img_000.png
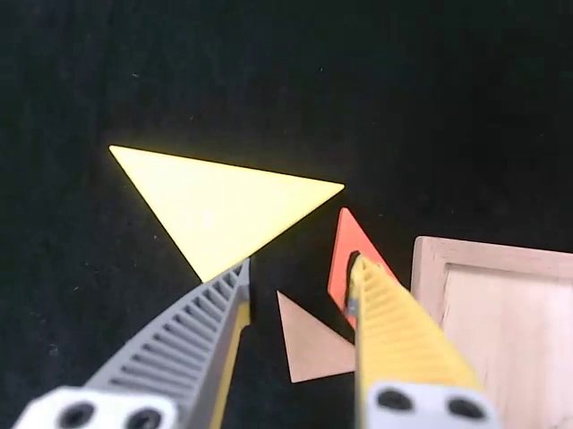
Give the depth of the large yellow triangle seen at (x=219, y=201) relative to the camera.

approximately 17.0 centimeters

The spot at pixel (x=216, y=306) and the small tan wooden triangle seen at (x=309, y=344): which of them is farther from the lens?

the small tan wooden triangle seen at (x=309, y=344)

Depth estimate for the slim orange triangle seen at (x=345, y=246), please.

approximately 16.9 centimeters

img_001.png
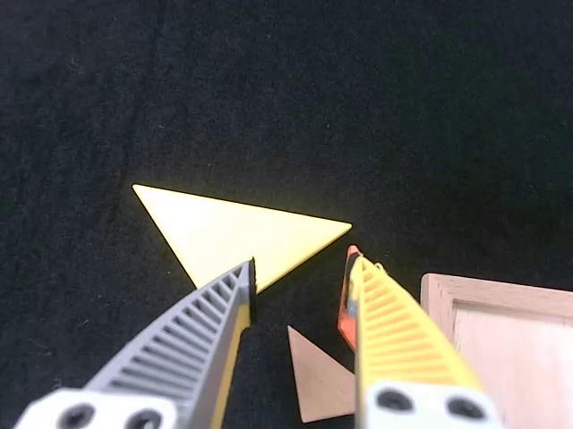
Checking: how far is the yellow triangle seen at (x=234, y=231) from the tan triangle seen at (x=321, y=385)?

approximately 7.3 centimeters

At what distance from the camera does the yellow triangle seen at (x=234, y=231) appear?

approximately 17.9 centimeters

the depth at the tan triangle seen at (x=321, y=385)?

approximately 16.2 centimeters

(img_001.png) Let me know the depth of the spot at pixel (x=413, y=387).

approximately 8.2 centimeters

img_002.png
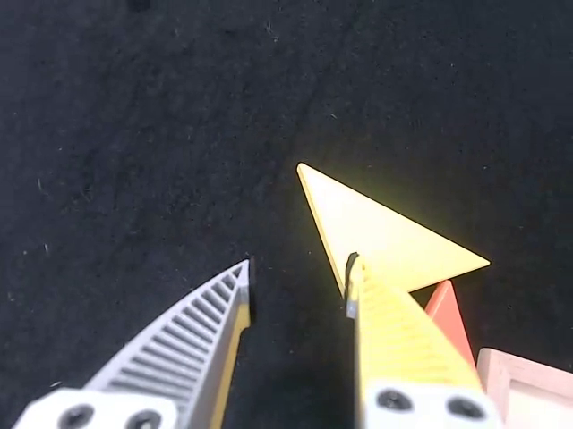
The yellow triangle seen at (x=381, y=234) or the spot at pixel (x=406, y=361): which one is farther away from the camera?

the yellow triangle seen at (x=381, y=234)

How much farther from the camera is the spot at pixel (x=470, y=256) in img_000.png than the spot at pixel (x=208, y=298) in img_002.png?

5.4 centimeters

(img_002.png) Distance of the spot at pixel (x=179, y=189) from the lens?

approximately 18.4 centimeters

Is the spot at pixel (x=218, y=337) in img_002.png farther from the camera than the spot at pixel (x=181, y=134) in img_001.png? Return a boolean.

false

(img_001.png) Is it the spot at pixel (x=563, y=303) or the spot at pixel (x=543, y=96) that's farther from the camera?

the spot at pixel (x=543, y=96)

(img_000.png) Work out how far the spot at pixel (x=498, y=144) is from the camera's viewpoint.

approximately 17.5 centimeters

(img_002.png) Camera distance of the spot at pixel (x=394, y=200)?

approximately 19.5 centimeters

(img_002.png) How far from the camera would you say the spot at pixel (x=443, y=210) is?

approximately 19.6 centimeters

